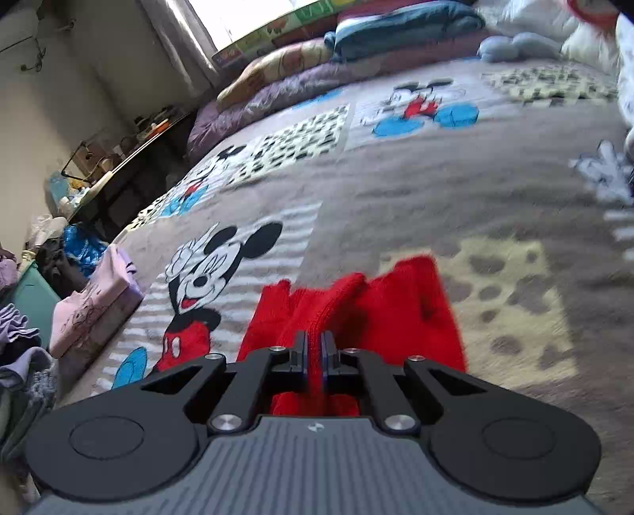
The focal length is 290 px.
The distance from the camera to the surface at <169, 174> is 167.5 cm.
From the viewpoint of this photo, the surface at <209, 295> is 32.3 cm away.
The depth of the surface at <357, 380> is 8.9 cm.
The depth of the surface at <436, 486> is 3.8 cm.
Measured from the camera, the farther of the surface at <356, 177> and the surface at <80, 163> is the surface at <80, 163>.
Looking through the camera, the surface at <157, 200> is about 94.0 cm away.
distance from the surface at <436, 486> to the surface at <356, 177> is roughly 35.8 cm
